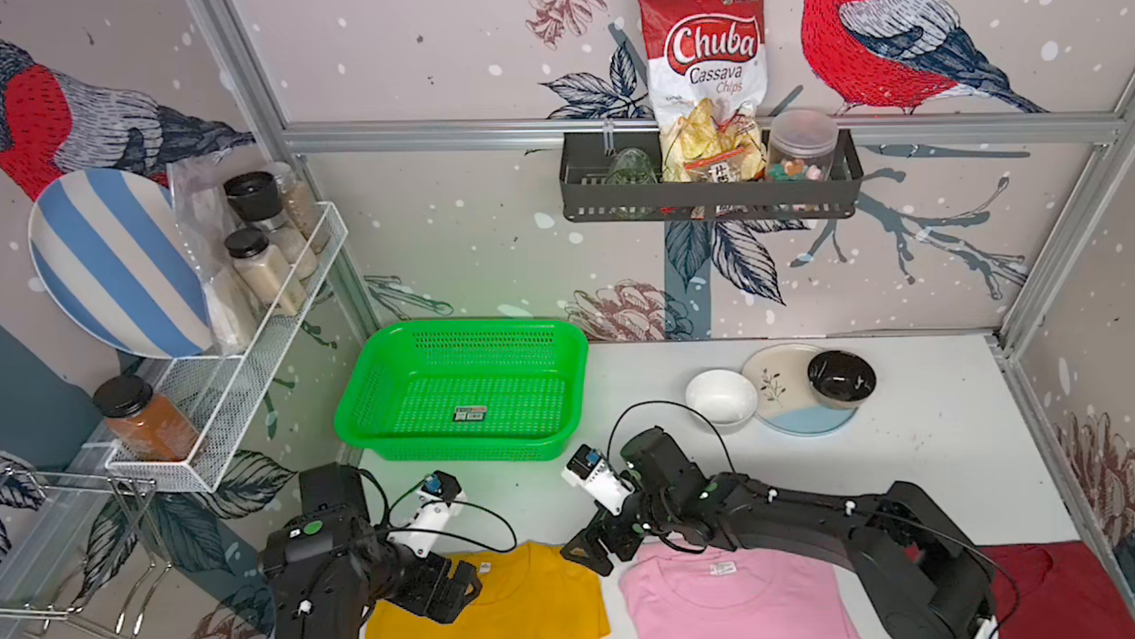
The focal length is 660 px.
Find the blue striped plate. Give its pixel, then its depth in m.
(111, 247), 0.680 m
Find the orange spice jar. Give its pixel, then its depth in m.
(148, 427), 0.624 m
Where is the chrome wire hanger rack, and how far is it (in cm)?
(40, 550), 56.6 cm
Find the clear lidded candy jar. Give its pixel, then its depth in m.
(802, 140), 0.832 m
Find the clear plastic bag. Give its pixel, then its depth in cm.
(199, 182), 71.8 cm
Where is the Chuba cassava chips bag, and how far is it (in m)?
(706, 42), 0.802 m
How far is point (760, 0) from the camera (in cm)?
83.9
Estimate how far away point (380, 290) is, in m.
1.182
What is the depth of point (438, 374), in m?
1.183
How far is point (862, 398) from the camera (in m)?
1.084
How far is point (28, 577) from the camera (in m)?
0.553
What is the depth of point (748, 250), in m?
1.173
